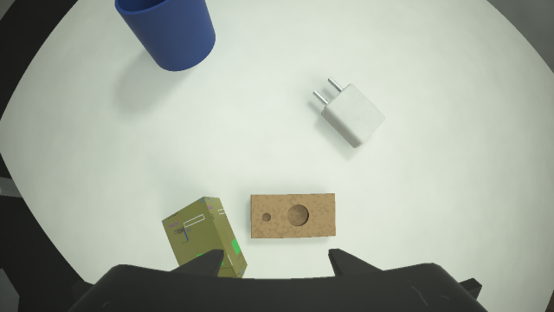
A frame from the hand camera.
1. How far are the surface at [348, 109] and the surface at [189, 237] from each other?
approx. 15 centimetres
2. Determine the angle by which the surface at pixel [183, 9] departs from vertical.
approx. 0°
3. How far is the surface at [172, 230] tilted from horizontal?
approx. 39°
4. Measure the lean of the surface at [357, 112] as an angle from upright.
approx. 90°
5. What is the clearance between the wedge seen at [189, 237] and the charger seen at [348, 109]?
approx. 11 centimetres
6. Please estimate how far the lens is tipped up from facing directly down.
approx. 11°
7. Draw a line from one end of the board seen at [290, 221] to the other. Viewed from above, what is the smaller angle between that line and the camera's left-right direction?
approx. 1°
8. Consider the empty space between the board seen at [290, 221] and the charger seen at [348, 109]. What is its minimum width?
approx. 4 centimetres
